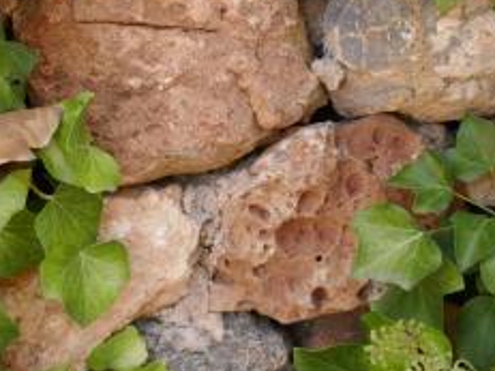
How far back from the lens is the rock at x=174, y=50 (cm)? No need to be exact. 87
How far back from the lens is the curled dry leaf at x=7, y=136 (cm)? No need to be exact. 82
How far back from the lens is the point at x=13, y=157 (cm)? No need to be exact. 82
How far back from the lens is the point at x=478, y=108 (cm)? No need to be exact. 88
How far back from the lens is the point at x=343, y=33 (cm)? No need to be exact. 88
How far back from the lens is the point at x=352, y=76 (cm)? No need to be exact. 88
